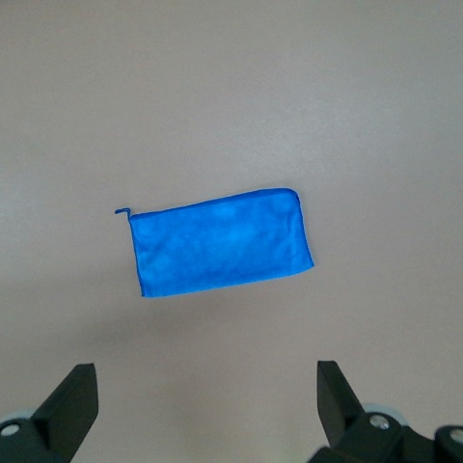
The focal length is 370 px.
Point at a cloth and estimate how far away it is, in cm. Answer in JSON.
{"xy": [241, 238], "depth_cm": 64.0}
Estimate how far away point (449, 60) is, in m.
0.597
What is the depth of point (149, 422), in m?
0.680
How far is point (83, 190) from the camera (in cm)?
63.8
